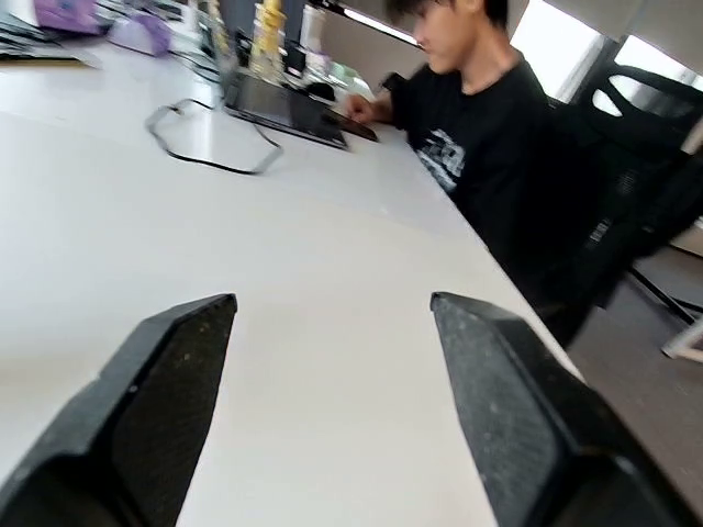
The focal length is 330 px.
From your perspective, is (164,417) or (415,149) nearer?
(164,417)

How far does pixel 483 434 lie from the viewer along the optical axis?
0.071 m

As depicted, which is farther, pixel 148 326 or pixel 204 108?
pixel 204 108

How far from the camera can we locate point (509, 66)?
0.672m

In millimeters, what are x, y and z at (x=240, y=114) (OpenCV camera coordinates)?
(-178, -285, 567)

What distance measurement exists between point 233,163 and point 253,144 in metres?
0.083

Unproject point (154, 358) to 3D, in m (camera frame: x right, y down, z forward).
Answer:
(-0.036, 0.014, 0.063)

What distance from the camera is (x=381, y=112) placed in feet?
2.893

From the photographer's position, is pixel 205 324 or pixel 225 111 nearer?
pixel 205 324

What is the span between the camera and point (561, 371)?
0.060m

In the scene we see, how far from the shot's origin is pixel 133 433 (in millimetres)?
57

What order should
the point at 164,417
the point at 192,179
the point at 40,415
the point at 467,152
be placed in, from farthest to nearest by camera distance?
the point at 467,152
the point at 192,179
the point at 40,415
the point at 164,417

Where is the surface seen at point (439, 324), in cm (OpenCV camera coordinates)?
(2.8, 1.2, 9.8)

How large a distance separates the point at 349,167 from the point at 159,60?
453mm

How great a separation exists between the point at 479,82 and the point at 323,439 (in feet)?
2.536

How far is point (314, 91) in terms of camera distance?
2.767ft

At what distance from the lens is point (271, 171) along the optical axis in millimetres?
450

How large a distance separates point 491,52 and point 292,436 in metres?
0.809

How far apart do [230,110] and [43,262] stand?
439mm

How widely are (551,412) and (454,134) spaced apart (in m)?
0.788

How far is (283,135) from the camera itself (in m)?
0.573

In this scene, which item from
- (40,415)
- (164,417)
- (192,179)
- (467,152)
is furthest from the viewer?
(467,152)

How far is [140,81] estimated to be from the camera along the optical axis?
538 millimetres
